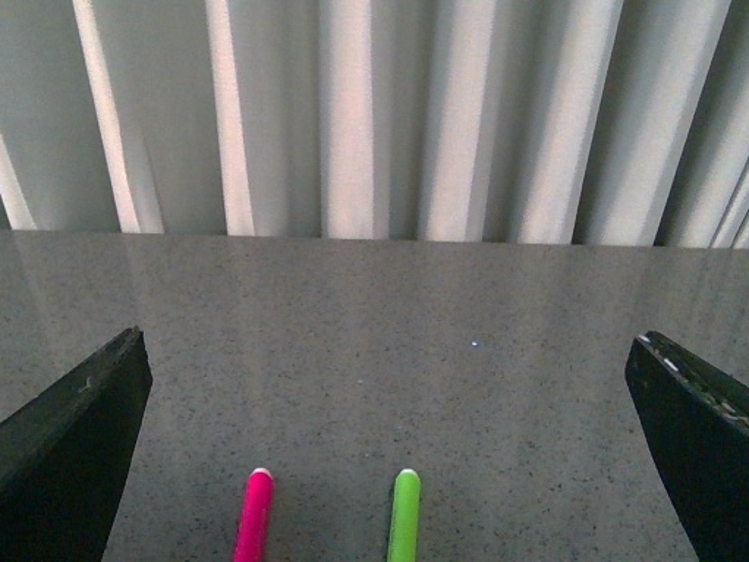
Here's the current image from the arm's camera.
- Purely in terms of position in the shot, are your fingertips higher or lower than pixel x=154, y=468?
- higher
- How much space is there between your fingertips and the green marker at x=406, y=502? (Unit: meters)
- 0.310 m
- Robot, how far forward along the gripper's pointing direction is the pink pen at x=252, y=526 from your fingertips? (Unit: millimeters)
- 133 mm
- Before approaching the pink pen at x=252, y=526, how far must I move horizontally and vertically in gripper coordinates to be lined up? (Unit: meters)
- 0.055 m left and 0.266 m down
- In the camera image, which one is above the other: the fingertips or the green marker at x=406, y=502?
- the fingertips
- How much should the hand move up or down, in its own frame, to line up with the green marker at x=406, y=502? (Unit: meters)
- 0.269 m down
